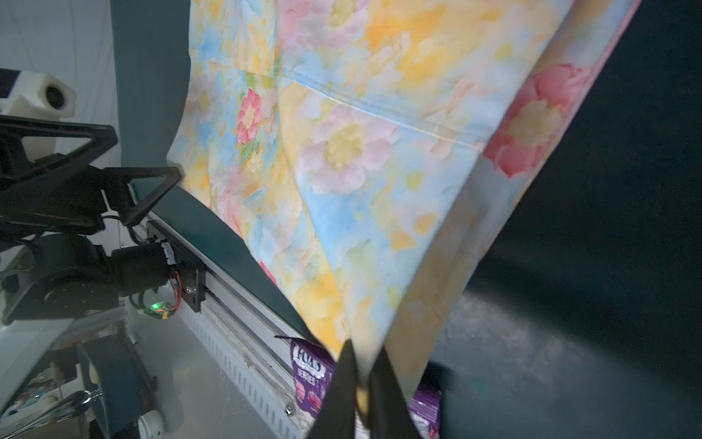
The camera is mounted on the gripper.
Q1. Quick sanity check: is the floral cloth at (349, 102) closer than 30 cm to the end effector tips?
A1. yes

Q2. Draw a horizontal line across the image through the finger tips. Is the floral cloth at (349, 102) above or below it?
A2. above

